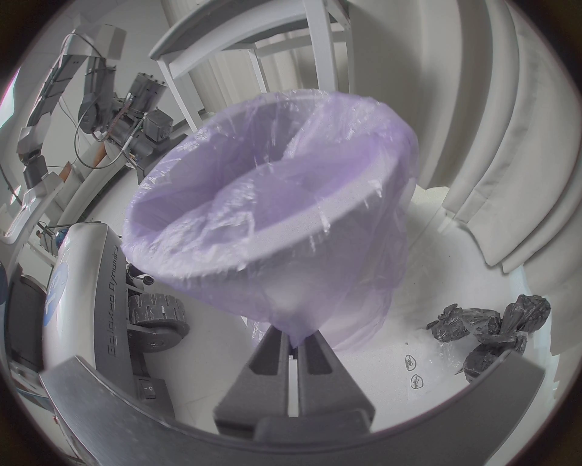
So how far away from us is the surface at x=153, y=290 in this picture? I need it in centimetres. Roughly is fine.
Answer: 30 centimetres
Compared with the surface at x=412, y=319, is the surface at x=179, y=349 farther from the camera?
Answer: Yes
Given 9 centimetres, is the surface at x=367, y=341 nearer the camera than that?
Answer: No
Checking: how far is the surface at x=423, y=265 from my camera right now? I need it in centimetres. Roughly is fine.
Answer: 23 centimetres
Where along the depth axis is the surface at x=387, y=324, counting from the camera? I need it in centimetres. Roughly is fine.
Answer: 20 centimetres
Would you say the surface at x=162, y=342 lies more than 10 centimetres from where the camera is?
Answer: Yes
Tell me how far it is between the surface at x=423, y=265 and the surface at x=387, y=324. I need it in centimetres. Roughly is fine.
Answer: 13 centimetres
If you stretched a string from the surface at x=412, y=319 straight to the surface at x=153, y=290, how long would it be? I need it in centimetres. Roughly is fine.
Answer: 55 centimetres
